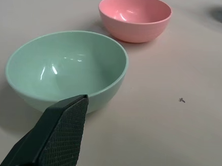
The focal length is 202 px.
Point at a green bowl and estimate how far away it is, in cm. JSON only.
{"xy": [66, 70], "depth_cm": 27.0}
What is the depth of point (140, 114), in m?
0.24
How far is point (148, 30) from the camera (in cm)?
32.1
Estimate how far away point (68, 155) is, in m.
0.07
